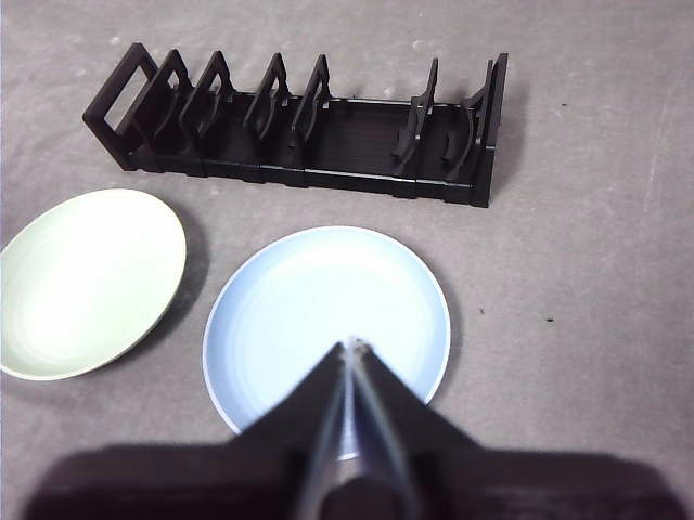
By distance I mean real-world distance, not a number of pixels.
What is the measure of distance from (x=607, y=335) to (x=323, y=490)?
35.2 centimetres

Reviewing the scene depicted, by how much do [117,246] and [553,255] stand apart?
16.41 inches

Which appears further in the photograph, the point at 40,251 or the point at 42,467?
the point at 40,251

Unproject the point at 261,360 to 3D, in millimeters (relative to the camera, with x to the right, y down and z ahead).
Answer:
(-79, 86, 411)

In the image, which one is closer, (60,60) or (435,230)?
(435,230)

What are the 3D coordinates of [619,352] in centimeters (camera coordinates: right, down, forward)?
(20.0, 7.2, 37.2)

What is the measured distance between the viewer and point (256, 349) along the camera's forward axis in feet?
1.365

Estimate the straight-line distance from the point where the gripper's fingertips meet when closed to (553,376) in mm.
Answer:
287

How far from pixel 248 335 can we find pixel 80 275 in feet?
0.634

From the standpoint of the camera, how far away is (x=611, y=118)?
48.8 cm

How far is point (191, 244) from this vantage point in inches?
19.12

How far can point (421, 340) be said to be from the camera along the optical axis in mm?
399

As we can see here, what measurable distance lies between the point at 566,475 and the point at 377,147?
47.0cm

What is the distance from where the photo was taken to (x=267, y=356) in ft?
1.349

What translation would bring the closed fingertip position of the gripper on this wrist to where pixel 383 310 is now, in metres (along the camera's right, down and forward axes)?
(0.024, 0.019, 0.285)

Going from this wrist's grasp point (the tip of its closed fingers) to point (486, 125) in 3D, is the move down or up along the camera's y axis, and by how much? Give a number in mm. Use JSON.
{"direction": "up", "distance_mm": 137}

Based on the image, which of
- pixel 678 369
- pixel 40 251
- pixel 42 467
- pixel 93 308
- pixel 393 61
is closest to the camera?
pixel 678 369

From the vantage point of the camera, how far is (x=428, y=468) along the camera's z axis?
0.062m

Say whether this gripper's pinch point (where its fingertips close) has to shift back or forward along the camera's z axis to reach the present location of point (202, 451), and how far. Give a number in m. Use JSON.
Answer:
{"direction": "back", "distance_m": 0.077}

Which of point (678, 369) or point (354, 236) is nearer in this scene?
point (678, 369)

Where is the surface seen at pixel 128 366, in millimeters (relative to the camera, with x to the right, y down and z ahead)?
(-197, 94, 425)

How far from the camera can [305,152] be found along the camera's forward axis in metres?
0.500

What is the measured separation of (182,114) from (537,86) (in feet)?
1.206

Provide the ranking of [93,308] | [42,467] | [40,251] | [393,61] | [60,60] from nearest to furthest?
[42,467]
[93,308]
[40,251]
[393,61]
[60,60]

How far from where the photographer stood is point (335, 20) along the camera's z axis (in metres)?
0.638

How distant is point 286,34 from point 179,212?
29.1 centimetres

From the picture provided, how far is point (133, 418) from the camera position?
40.1cm
